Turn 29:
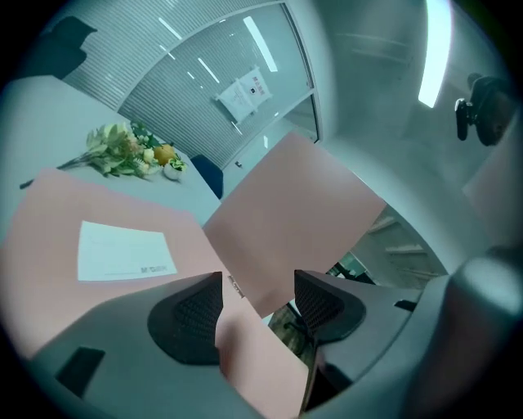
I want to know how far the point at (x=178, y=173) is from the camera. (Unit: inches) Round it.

14in or so.

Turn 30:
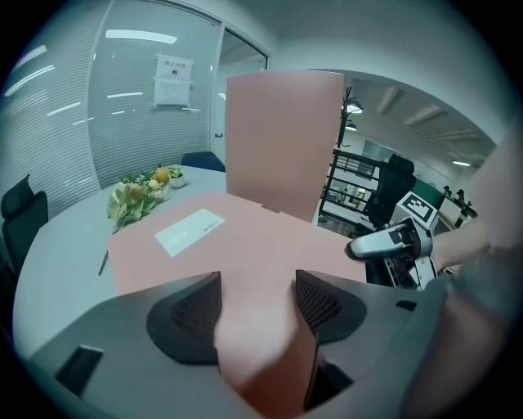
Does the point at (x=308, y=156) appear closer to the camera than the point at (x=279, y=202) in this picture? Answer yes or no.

Yes.

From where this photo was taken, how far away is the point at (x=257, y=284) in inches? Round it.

It's about 4in away.

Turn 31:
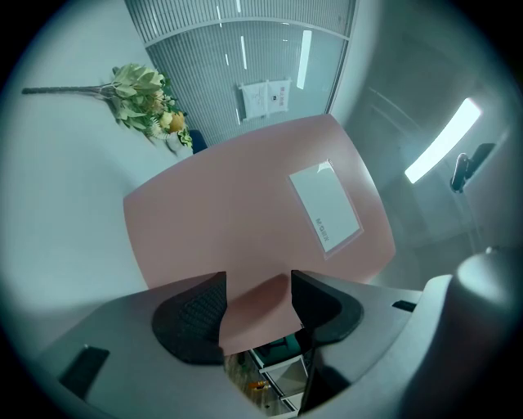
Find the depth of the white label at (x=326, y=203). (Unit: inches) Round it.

Somewhere near 4in.

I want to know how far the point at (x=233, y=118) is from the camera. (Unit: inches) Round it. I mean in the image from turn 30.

9in.

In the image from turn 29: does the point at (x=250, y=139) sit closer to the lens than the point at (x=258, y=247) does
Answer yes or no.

No.

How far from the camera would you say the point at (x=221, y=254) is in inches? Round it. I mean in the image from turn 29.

10in, roughly.

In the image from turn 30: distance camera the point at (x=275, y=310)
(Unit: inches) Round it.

About 3in.

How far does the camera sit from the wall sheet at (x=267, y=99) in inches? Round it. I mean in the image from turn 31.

It's roughly 36in from the lens.

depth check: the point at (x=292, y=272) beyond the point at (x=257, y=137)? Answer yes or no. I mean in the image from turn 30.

No.

